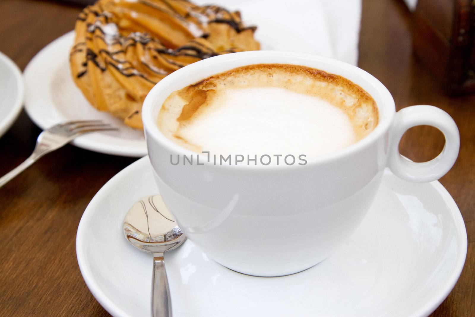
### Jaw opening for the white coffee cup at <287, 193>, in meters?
0.082 meters

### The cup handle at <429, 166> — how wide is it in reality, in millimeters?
27 millimeters

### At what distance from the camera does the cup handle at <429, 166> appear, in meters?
0.274 meters

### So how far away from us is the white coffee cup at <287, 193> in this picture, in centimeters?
24.6 centimeters

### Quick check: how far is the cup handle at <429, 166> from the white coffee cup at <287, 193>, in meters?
0.065 meters

